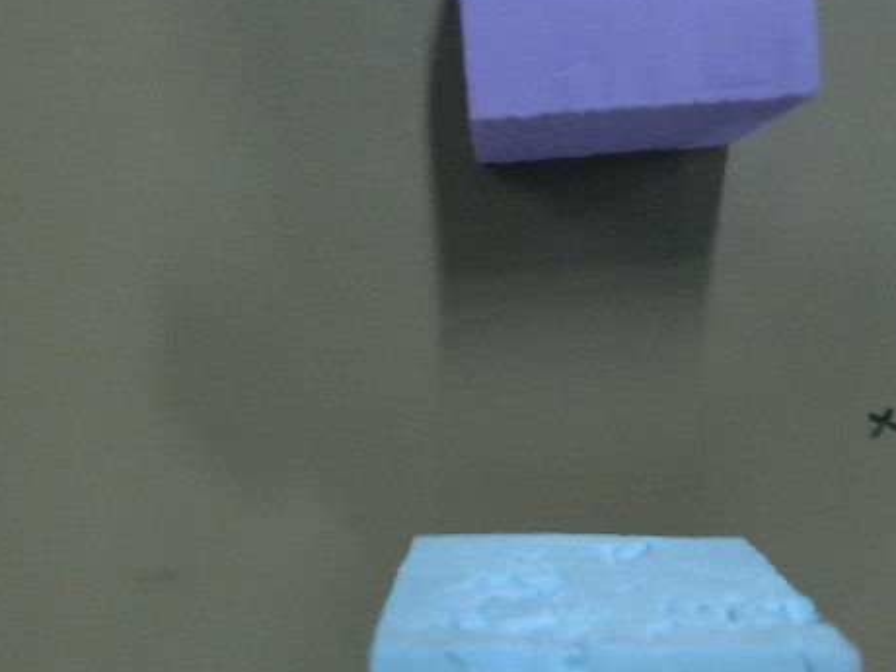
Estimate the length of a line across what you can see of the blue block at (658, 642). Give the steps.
Real span ≈ 5.9 cm
Endpoints: (374, 642), (848, 642)
Apparent span = 848 - 374 = 474 px
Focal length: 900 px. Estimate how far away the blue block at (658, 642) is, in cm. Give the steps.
Distance from the camera = focal length · real span / apparent span = 900 · 5.9 / 474 = 11.2 cm
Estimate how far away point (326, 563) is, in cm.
21.2
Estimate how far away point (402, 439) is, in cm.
21.2
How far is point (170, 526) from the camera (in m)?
0.212
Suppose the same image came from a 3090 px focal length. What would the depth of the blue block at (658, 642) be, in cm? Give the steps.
Distance from the camera = focal length · real span / apparent span = 3090 · 5.9 / 474 = 38.5 cm
